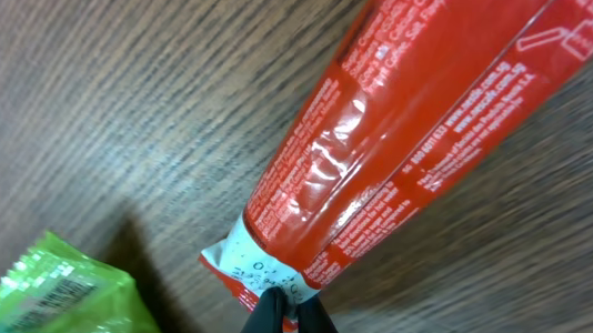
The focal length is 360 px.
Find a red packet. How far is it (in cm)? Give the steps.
Location: (405, 121)
Edge pixels: (346, 34), (470, 168)
Span in the image = √((470 - 346)² + (168 - 34)²) = 183 px
Physical span ≈ 3.2 cm
Depth = focal length · physical span / span in the image = 360 · 3.2 / 183 = 6.3 cm
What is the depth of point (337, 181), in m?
0.070
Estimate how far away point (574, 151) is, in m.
0.073
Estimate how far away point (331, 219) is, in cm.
7.3
